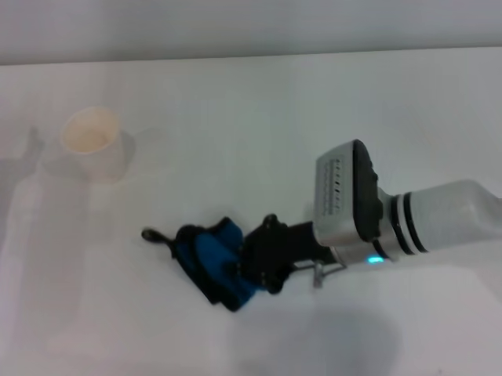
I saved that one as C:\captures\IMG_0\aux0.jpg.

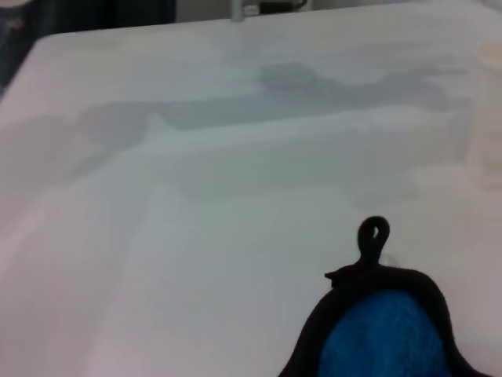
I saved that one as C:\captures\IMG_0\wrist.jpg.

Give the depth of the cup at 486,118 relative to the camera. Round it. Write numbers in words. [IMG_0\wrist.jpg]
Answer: thirty centimetres
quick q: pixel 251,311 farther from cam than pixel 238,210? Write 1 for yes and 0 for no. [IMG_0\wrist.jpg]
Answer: 0
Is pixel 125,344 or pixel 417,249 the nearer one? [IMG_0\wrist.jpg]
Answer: pixel 125,344
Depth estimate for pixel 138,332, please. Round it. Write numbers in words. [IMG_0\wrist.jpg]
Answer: twenty-three centimetres
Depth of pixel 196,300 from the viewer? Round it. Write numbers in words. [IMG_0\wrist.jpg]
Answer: twenty-four centimetres
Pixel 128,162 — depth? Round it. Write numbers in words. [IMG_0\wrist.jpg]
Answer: thirty-six centimetres
